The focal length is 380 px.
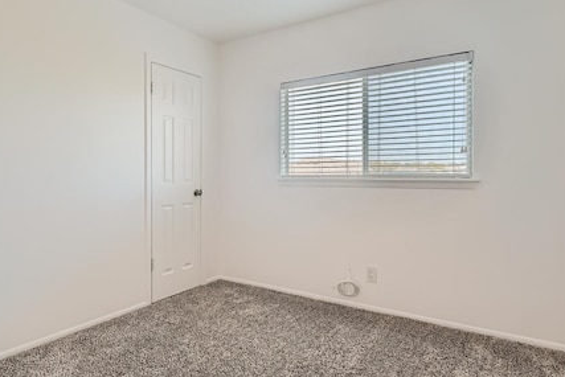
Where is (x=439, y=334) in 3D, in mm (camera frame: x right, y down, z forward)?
(1047, 978, 2716)

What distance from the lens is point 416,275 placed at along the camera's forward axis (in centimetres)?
295

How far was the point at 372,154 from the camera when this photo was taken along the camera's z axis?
10.1 ft

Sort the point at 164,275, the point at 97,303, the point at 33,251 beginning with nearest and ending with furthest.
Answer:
the point at 33,251 < the point at 97,303 < the point at 164,275

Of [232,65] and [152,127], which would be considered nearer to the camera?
[152,127]

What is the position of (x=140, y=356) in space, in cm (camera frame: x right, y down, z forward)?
(-86, 101, 224)

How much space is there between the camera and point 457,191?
277 centimetres

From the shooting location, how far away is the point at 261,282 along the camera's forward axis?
12.0 ft

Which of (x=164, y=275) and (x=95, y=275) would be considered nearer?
(x=95, y=275)

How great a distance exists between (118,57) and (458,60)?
97.9 inches

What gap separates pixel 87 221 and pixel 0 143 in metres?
0.78

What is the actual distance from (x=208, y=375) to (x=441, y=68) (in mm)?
2515

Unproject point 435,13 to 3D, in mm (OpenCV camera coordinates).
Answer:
(1083, -1254, 2785)

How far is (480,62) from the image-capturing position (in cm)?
264

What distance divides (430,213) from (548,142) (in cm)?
82

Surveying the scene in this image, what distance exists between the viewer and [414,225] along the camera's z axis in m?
2.93

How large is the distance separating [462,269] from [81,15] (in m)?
3.22

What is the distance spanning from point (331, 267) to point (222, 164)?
1.47m

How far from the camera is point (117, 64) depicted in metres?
2.80

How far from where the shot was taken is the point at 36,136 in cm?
229

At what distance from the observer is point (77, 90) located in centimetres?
252

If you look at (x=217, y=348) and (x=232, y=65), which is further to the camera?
(x=232, y=65)

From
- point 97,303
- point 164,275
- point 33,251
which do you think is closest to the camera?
point 33,251
